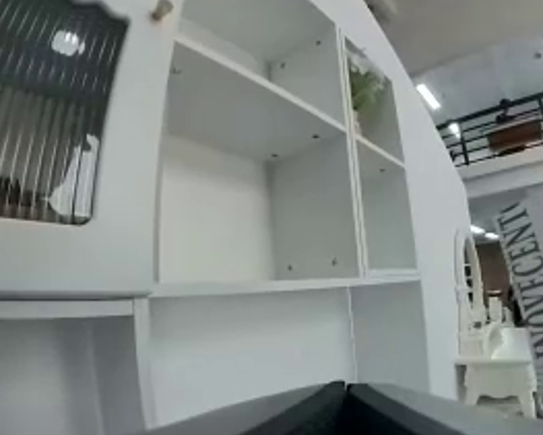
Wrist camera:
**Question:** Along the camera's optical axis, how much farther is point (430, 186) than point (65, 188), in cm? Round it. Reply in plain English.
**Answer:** Subtracting the depth of point (65, 188) from that of point (430, 186) gives 138cm.

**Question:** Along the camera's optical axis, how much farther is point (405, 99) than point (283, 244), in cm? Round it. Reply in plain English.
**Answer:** Subtracting the depth of point (283, 244) from that of point (405, 99) gives 95cm.

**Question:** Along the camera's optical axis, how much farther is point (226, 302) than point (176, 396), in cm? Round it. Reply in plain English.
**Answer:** Subtracting the depth of point (176, 396) from that of point (226, 302) gives 12cm.

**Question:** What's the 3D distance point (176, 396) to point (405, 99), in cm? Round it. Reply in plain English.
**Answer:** Going straight from point (176, 396) to point (405, 99) covers 181cm.

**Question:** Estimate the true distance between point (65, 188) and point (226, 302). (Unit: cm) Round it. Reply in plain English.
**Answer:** The segment joining point (65, 188) and point (226, 302) has a length of 43cm.

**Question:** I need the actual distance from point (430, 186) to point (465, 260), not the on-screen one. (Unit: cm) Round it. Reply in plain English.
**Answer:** A string stretched from point (430, 186) to point (465, 260) would measure 72cm.

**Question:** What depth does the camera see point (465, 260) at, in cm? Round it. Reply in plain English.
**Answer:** The depth at point (465, 260) is 192cm.

